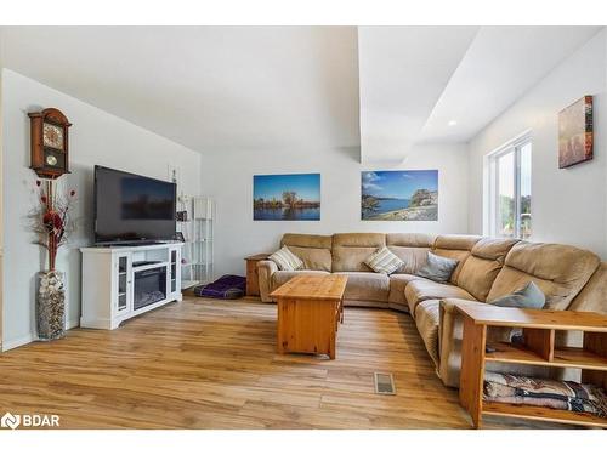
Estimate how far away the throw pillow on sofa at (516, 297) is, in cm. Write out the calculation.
Opposite edges: (489, 303), (544, 306)
True size: about 33.5 cm
Size in pixels = sqrt((544 - 489)^2 + (306 - 303)^2) = 55 px
Focal length: about 290 px
Depth = focal length * true size / size in pixels = 290 * 33.5 / 55 = 176.6 cm
